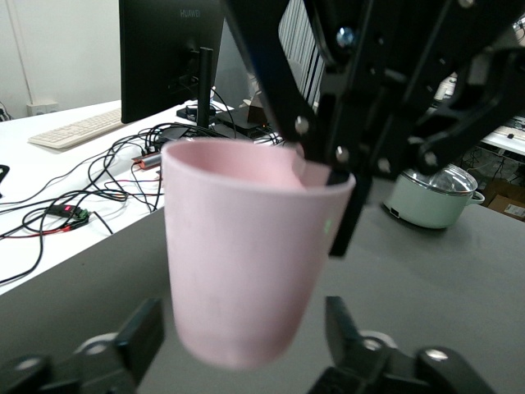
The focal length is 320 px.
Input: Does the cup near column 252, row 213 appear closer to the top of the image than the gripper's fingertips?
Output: yes
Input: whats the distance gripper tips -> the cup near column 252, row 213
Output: 8.3 cm
